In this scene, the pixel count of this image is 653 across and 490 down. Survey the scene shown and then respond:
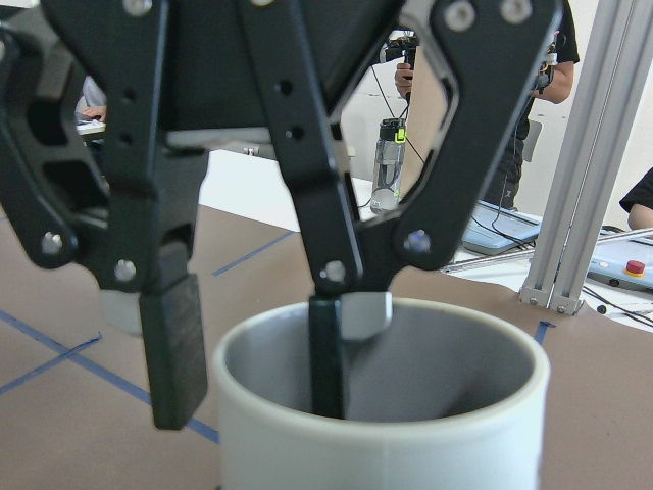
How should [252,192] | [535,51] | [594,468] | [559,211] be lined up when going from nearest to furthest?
[535,51]
[594,468]
[559,211]
[252,192]

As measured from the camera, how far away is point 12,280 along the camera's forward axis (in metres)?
0.592

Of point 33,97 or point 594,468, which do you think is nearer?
point 33,97

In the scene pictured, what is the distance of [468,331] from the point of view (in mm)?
146

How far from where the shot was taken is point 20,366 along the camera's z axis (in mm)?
447

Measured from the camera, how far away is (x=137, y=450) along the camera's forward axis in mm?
367

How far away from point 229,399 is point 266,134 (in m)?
0.060

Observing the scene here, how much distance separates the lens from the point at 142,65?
0.100 m

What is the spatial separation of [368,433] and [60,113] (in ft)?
0.349

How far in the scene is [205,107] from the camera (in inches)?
4.14

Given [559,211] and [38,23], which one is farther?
[559,211]

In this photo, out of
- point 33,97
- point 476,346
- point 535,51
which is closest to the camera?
point 535,51

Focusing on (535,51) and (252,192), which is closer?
(535,51)

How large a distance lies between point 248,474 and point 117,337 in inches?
17.56

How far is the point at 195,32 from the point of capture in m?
0.100

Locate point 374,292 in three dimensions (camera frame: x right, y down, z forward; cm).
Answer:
(1.1, 1.2, 11.4)

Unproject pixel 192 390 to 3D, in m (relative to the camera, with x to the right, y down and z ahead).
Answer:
(-0.036, 0.039, 0.126)

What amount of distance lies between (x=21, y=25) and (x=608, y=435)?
48.6cm

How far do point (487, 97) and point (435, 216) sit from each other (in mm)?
27

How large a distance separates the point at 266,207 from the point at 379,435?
110.3cm

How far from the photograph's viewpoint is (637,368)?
498mm

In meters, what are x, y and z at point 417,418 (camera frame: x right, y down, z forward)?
(0.030, 0.059, 0.158)

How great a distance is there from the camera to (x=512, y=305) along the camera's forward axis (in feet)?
1.945
